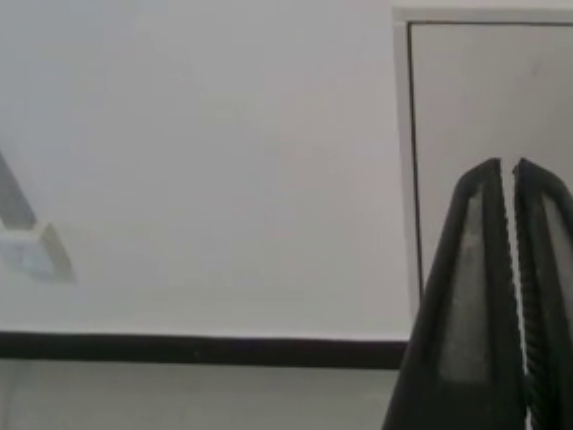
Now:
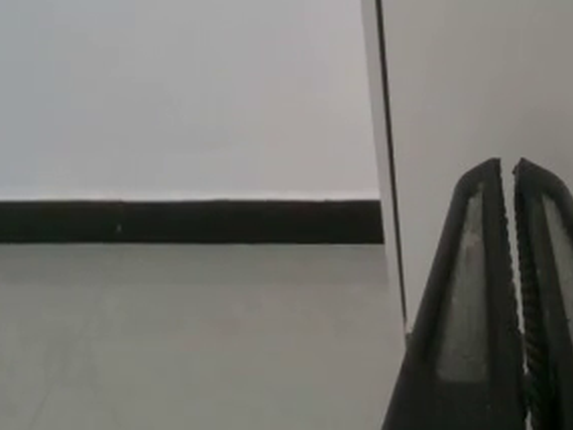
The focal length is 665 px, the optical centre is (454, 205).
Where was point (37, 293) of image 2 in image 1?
[136, 408]
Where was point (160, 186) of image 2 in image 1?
[234, 326]
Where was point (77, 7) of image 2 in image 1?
[183, 212]
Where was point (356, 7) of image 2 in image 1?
[398, 219]
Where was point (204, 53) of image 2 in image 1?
[278, 243]
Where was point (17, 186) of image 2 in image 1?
[120, 322]
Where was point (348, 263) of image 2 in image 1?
[382, 387]
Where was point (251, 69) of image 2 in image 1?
[313, 254]
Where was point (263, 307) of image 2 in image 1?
[316, 427]
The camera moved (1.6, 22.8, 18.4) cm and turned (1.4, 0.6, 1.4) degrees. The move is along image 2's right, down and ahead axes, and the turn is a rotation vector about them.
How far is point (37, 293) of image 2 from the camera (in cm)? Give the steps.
In image 1: (136, 408)
Lens distortion: small
Corrected for the turn = (136, 408) rotated by (-1.4, -0.6, -1.4) degrees = (130, 435)
Parallax in y = 435 − 293 = 142 px
Pixels from centre = 435 − 205 = 230 px
Depth = (focal length × move down − pixels from centre × move ahead) / parallax = (665 × 22.8 − 230 × 18.4) / 142 = (15162 − 4232) / 142 = 10930 / 142 = 77.0 cm
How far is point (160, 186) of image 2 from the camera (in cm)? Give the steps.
In image 1: (234, 326)
Lens distortion: small
Corrected for the turn = (234, 326) rotated by (-1.4, -0.6, -1.4) degrees = (228, 349)
Parallax in y = 349 − 186 = 163 px
Pixels from centre = 349 − 205 = 144 px
Depth = (focal length × move down − pixels from centre × move ahead) / parallax = (665 × 22.8 − 144 × 18.4) / 163 = (15162 − 2649.6) / 163 = 12512.4 / 163 = 76.8 cm
